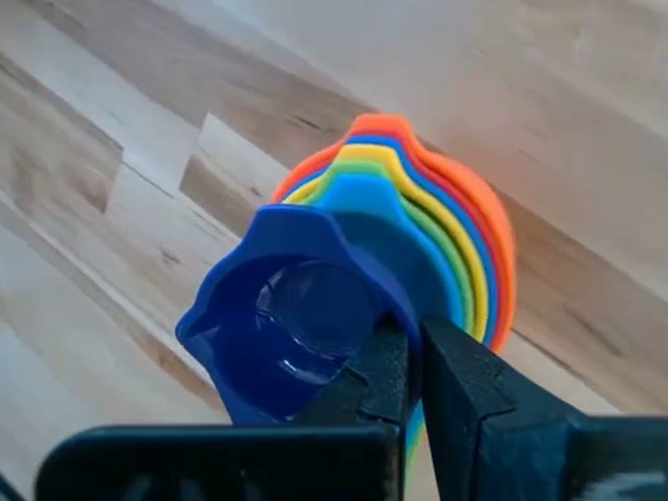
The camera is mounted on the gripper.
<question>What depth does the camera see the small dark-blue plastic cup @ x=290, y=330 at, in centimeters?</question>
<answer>12.9 centimeters</answer>
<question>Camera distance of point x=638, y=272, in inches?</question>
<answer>6.0 inches</answer>
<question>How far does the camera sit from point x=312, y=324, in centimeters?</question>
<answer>12.6 centimeters</answer>
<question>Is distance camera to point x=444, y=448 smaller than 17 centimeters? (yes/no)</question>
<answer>yes</answer>
